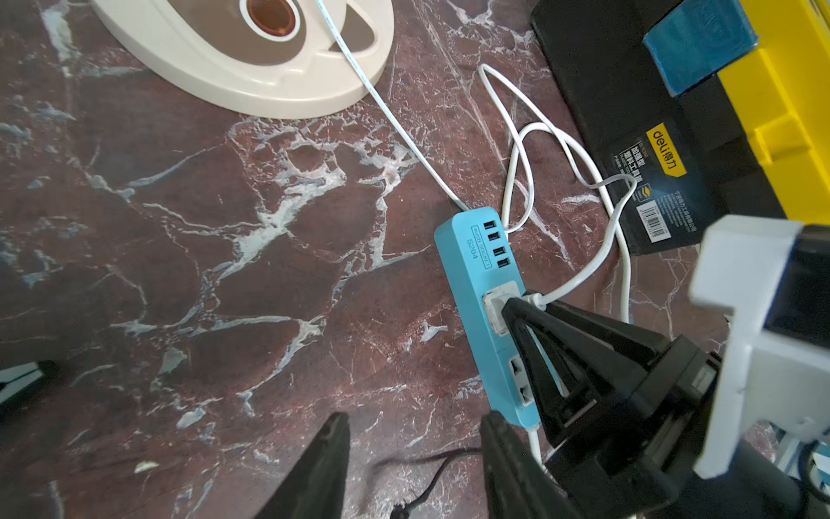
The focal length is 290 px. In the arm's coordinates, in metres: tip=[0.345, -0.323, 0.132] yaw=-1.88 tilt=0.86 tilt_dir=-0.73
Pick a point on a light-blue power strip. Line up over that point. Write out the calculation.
Light-blue power strip: pixel (471, 238)
Where the gripper would land: (341, 388)
Gap right in the picture: about 0.088 m
Gap up in the picture: about 0.100 m
Picture right, in the arm's axes = (cos(yaw), sin(yaw)) = (cos(-1.88), sin(-1.88)) = (-0.304, -0.953)
Picture up, in the arm's axes = (-sin(yaw), cos(yaw)) = (0.953, -0.304)
Move = gap right * picture right + gap up * picture up = 0.088 * (-0.304, -0.953) + 0.100 * (0.953, -0.304) = (0.069, -0.114) m
Target = tip + move = (0.345, -0.323) + (0.069, -0.114) = (0.414, -0.437) m
Distance to move = sqrt(0.069^2 + (-0.114)^2) = 0.133 m
Lined up before moving (within 0.02 m)? 0.133 >= 0.02, so no
